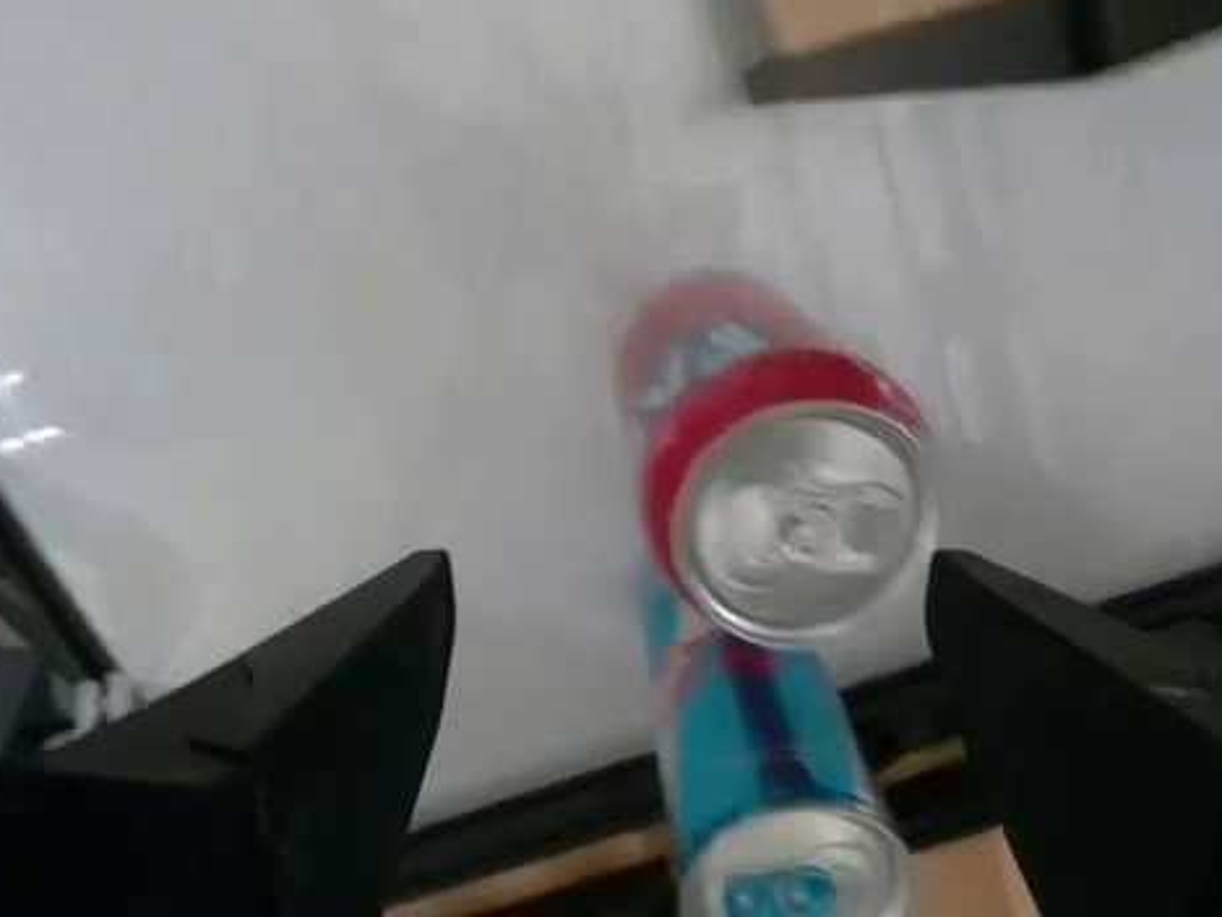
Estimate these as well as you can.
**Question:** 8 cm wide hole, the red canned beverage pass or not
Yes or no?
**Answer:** yes

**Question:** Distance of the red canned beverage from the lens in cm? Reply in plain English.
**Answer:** The z-distance from the camera to the red canned beverage is 17.0 cm.

